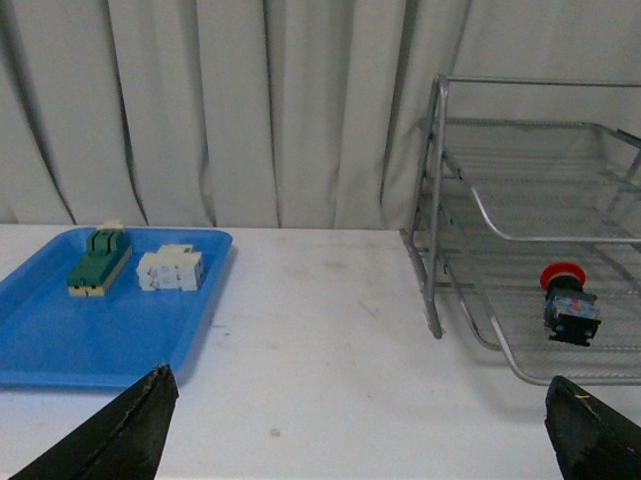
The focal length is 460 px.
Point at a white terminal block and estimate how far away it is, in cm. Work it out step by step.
Location: (172, 268)
Edges: (137, 268), (202, 267)
Apparent span = √((202 − 137)² + (268 − 267)²) = 65 px
Physical span ≈ 8.3 cm
Depth = focal length × physical span ÷ apparent span = 460 × 8.3 ÷ 65 = 58.7 cm
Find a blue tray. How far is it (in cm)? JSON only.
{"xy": [30, 334], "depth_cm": 52.6}
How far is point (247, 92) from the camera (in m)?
0.64
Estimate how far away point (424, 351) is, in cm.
51.1
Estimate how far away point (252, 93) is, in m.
0.64
